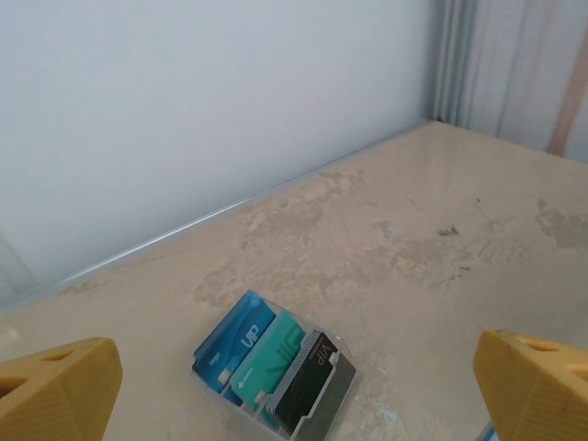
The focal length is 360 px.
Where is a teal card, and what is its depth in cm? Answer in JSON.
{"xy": [268, 361], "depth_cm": 32.0}
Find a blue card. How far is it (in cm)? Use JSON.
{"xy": [231, 341], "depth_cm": 32.5}
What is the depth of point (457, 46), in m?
0.776
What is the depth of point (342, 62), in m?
0.724
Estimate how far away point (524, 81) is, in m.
0.703
